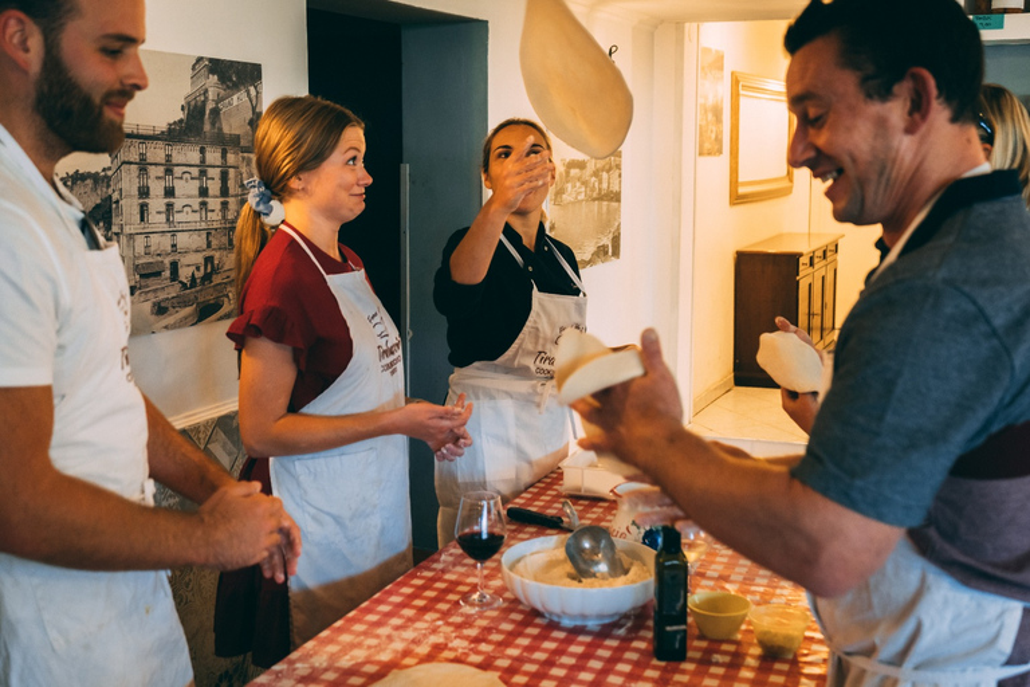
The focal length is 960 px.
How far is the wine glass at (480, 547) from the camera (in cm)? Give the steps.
Edges: (480, 490), (480, 610)
True size ~ 20.8 cm
Apparent size = 610 - 490 = 120 px
Depth = focal length * true size / apparent size = 960 * 20.8 / 120 = 166.4 cm
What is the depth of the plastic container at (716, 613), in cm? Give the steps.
Edges: (688, 607), (750, 607)
True size ~ 10.1 cm
Apparent size = 750 - 688 = 62 px
Depth = focal length * true size / apparent size = 960 * 10.1 / 62 = 156.4 cm
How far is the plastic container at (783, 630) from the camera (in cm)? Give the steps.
Edges: (749, 617), (810, 618)
True size ~ 9.5 cm
Apparent size = sqrt((810 - 749)**2 + (618 - 617)**2) = 61 px
Depth = focal length * true size / apparent size = 960 * 9.5 / 61 = 149.5 cm
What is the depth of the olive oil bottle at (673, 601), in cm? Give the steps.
Edges: (673, 526), (669, 661)
True size ~ 20.7 cm
Apparent size = sqrt((673 - 669)**2 + (661 - 526)**2) = 135 px
Depth = focal length * true size / apparent size = 960 * 20.7 / 135 = 147.2 cm
